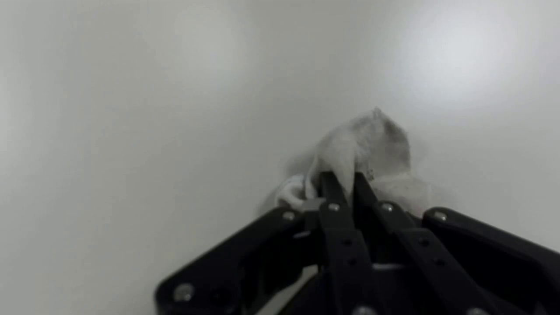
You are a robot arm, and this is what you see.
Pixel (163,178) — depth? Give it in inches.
6.9 inches.
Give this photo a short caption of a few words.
Black gripper at a crumpled white wad
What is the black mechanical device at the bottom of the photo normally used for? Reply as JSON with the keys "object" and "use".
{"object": "robot gripper", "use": "grasping and holding things"}
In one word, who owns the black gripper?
Unknown
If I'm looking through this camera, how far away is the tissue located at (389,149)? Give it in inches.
6.6 inches.
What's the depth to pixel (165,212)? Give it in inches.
6.8 inches.
